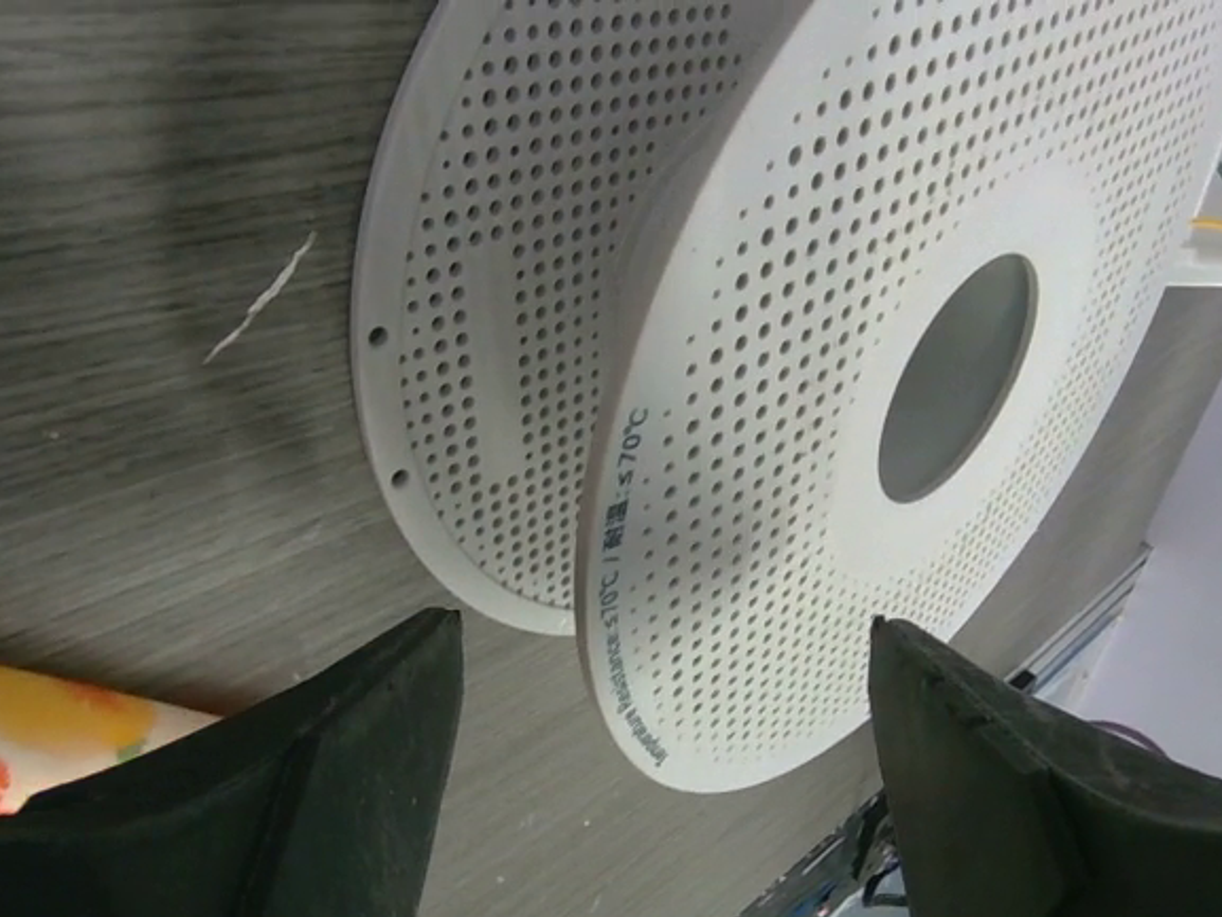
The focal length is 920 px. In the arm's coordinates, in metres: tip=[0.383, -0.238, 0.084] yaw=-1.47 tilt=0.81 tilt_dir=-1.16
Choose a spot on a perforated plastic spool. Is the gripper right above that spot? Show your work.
Perforated plastic spool: at (956, 136)
Where the gripper would land: (662, 623)
Gap right in the image ~ 0.054 m
Gap up in the image ~ 0.068 m
Image right, in the arm's axes = (cos(yaw), sin(yaw)) = (cos(-1.47), sin(-1.47)) = (0.101, -0.995)
Image up, in the arm's axes = (-sin(yaw), cos(yaw)) = (0.995, 0.101)
Move = gap right * image right + gap up * image up = 0.054 * (0.101, -0.995) + 0.068 * (0.995, 0.101) = (0.073, -0.047) m
Target = tip + move = (0.383, -0.238) + (0.073, -0.047) = (0.456, -0.285) m
Length of the move = sqrt(0.073**2 + (-0.047)**2) = 0.087 m
Lined up (within 0.02 m)? 0.087 >= 0.02, so no
